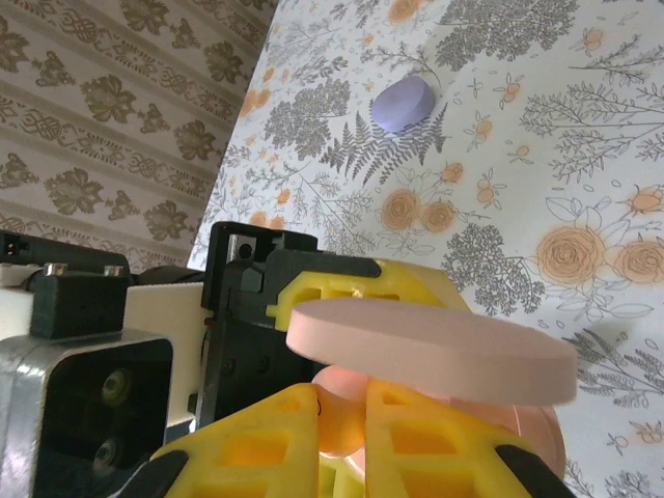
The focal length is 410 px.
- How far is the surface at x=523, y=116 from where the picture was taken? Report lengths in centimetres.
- about 31.6 centimeters
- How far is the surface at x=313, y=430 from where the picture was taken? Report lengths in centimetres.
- about 6.9 centimeters
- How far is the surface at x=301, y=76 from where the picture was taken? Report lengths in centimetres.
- about 53.9 centimeters
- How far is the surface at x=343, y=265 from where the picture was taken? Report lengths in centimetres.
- about 12.2 centimeters
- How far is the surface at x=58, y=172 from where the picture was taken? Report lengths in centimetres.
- about 55.3 centimeters
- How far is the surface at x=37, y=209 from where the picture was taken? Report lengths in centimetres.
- about 54.5 centimeters
